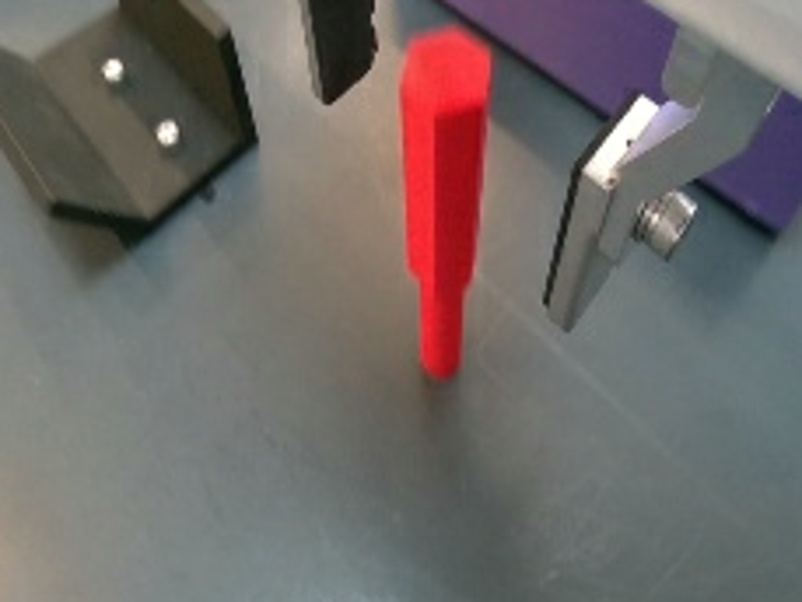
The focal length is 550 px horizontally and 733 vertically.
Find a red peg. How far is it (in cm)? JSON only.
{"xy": [443, 92], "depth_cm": 12.1}
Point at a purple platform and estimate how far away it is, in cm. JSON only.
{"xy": [586, 33], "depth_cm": 24.2}
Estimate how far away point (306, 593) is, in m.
0.170
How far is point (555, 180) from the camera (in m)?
0.243
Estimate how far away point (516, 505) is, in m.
0.181
